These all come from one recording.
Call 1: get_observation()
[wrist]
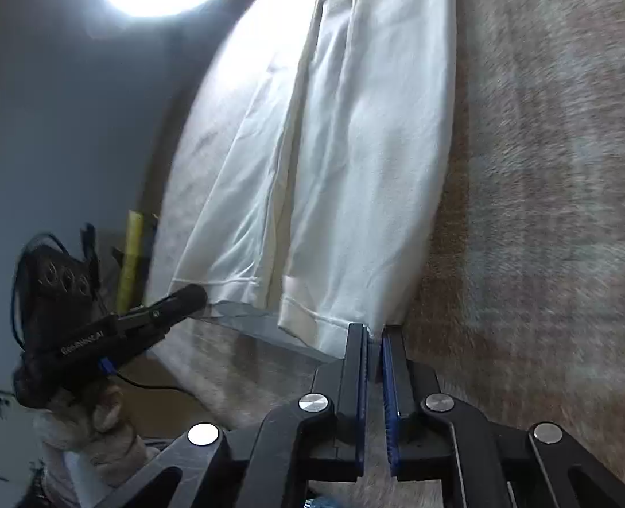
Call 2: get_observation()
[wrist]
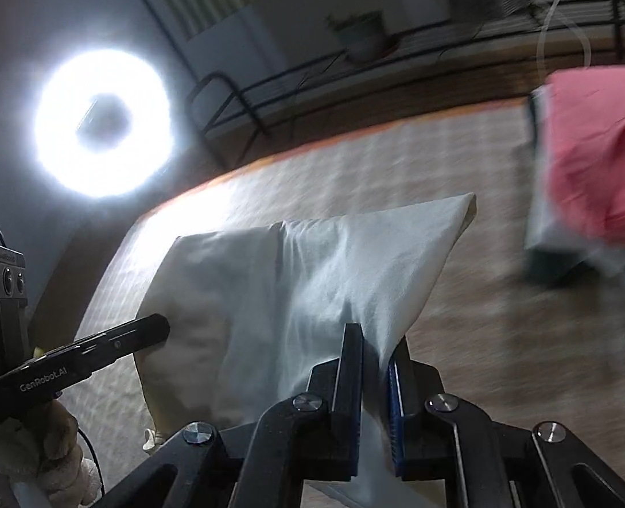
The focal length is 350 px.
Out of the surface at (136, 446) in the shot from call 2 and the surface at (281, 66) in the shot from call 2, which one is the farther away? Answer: The surface at (281, 66) in the shot from call 2.
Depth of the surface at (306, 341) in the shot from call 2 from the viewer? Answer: ~15.9 centimeters.
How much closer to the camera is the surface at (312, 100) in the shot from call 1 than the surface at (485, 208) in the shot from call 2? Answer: 6.3 centimeters.
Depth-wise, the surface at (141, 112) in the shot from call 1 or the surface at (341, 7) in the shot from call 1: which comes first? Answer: The surface at (341, 7) in the shot from call 1.
